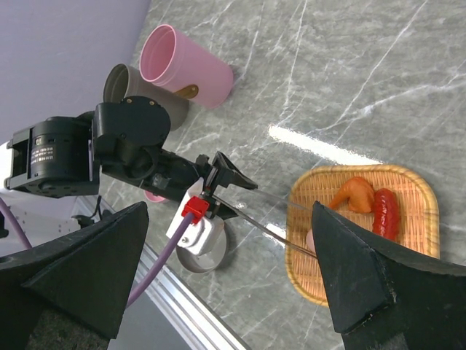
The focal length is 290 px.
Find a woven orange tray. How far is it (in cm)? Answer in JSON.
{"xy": [321, 182], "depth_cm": 43.4}
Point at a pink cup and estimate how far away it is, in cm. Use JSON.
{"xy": [173, 63], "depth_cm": 48.6}
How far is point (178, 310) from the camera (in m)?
0.60
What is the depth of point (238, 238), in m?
0.54
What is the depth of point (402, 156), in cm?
38.8
